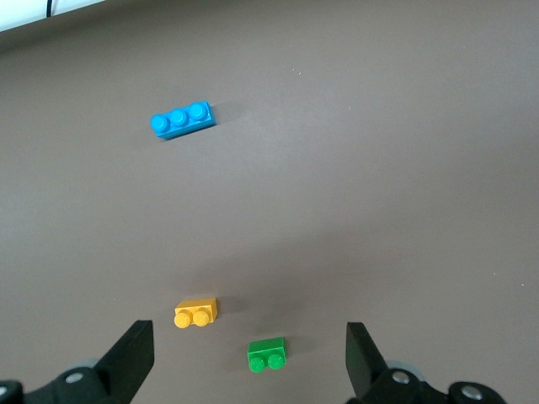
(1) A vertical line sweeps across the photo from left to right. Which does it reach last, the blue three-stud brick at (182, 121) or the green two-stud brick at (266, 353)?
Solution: The green two-stud brick.
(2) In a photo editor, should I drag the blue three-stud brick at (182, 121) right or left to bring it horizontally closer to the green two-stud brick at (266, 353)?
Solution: Right.
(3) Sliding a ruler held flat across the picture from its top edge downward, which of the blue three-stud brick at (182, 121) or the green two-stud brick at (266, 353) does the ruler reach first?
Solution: The blue three-stud brick.
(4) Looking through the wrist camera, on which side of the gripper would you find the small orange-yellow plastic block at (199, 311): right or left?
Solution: Left.
